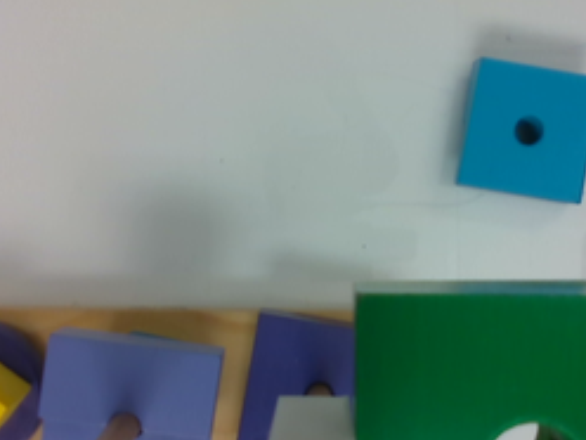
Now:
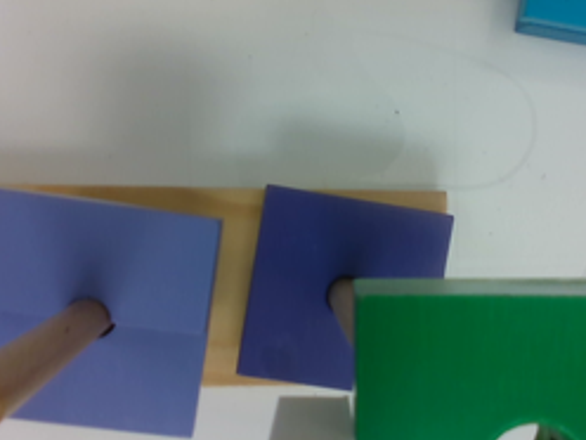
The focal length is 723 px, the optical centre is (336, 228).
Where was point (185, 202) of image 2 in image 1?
[198, 321]
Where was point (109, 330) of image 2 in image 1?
[140, 433]
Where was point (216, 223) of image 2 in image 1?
[218, 356]
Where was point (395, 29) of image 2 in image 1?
[363, 183]
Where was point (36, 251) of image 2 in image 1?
[90, 379]
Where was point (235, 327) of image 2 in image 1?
[234, 418]
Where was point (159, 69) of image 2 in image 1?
[180, 215]
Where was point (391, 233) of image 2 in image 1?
[353, 349]
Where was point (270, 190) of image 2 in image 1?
[262, 317]
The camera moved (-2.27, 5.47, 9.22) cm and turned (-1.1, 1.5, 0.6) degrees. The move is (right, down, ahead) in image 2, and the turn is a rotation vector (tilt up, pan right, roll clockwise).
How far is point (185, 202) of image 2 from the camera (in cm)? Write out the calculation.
In image 1: (198, 321)
Lens distortion: small
Without the rotation = (198, 321) rotated by (1.1, -1.5, -0.6) degrees = (180, 309)
Parallax in y = 309 - 202 = 107 px
Pixels from centre = 309 - 228 = 81 px
Depth = (focal length * move down - pixels from centre * move ahead) / parallax = (723 * 5.47 - 81 * 9.22) / 107 = (3954.81 - 746.82) / 107 = 3207.99 / 107 = 30.0 cm
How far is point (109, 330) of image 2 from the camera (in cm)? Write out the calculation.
In image 1: (140, 433)
Lens distortion: small
Without the rotation = (140, 433) rotated by (1.1, -1.5, -0.6) degrees = (123, 422)
Parallax in y = 422 - 330 = 92 px
Pixels from centre = 422 - 228 = 194 px
Depth = (focal length * move down - pixels from centre * move ahead) / parallax = (723 * 5.47 - 194 * 9.22) / 92 = (3954.81 - 1788.68) / 92 = 2166.13 / 92 = 23.5 cm
